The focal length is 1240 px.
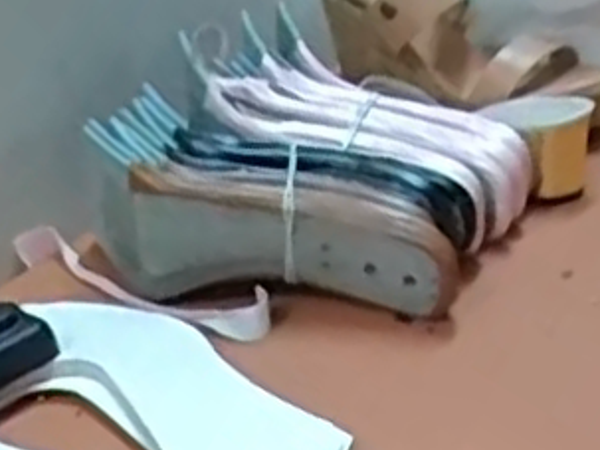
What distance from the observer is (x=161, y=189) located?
25.61 inches

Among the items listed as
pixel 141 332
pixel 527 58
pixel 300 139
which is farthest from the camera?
pixel 527 58

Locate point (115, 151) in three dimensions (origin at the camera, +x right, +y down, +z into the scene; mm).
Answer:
(-101, -40, 686)

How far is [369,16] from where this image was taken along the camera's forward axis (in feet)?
2.826

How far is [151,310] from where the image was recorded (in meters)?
0.656

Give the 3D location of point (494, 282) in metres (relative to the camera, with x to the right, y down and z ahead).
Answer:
(0.106, 0.031, 0.668)

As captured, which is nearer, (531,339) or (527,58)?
(531,339)

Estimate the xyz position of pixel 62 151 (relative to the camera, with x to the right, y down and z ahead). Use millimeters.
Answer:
(-143, -44, 759)

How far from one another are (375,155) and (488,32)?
260 millimetres

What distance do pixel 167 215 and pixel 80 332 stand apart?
7.6cm

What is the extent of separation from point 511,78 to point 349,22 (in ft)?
0.405

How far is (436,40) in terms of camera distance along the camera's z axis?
89.0 cm

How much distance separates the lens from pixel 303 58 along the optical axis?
788 mm

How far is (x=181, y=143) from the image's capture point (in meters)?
0.692

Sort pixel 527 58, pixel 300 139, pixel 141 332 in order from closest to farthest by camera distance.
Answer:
pixel 141 332
pixel 300 139
pixel 527 58

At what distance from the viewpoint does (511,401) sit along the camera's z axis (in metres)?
0.628

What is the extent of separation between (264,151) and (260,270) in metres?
0.070

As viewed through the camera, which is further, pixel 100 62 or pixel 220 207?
pixel 100 62

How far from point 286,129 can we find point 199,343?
0.165m

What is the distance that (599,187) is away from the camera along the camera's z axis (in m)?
0.762

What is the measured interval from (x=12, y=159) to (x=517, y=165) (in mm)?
296

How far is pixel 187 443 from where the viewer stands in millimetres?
542
